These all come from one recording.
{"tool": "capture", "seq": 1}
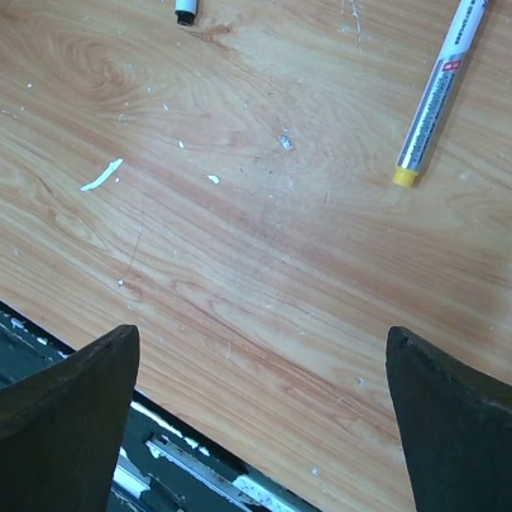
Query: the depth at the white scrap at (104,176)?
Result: 11.0 inches
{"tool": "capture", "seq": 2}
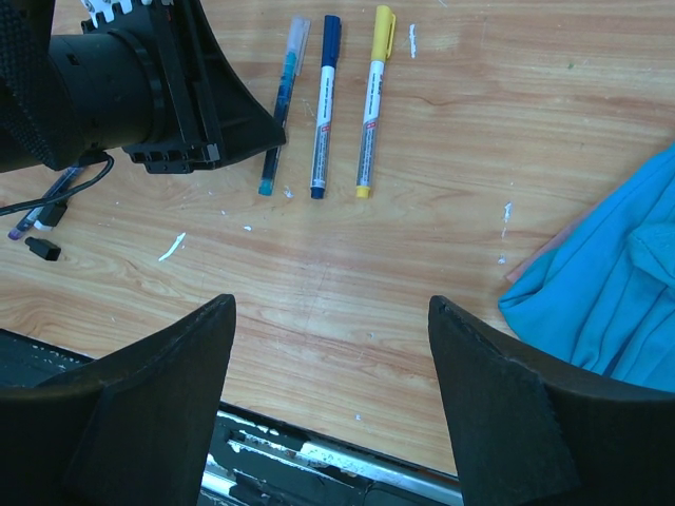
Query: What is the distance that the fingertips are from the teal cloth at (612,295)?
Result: 7.0 inches
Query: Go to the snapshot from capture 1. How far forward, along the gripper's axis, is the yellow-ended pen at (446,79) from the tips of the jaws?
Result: 4.3 inches
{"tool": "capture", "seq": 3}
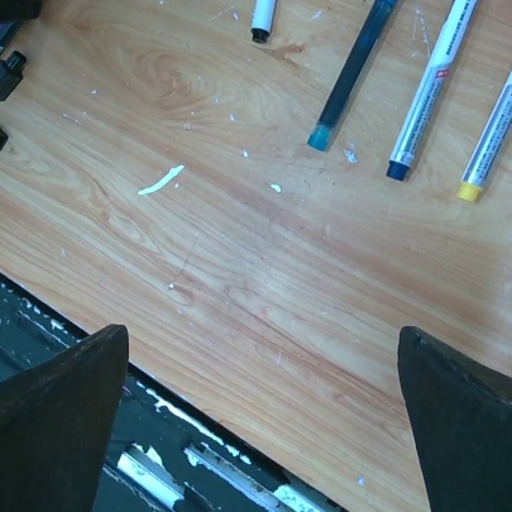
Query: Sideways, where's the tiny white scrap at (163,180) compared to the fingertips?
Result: Left by 2.1 inches
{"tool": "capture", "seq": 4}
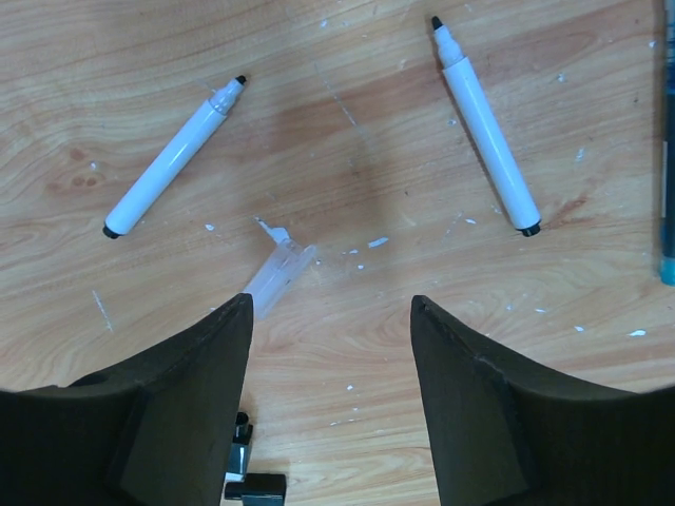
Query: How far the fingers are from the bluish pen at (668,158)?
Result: 5.4 inches
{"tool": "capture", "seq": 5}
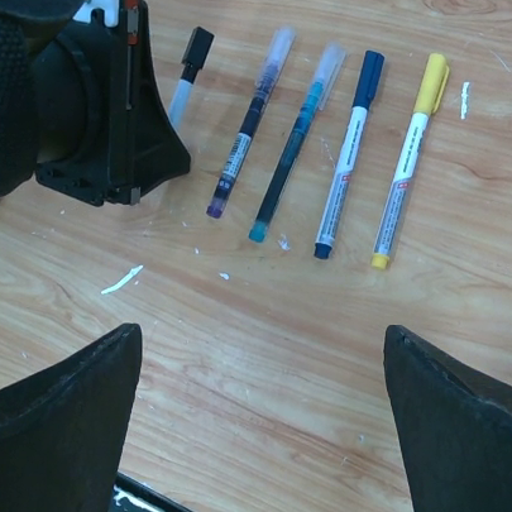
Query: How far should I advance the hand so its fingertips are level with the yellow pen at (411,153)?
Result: 6.5 inches
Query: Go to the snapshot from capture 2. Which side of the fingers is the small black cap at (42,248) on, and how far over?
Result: Left by 10.3 inches
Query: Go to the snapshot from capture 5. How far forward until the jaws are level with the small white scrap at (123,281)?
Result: 5.0 inches
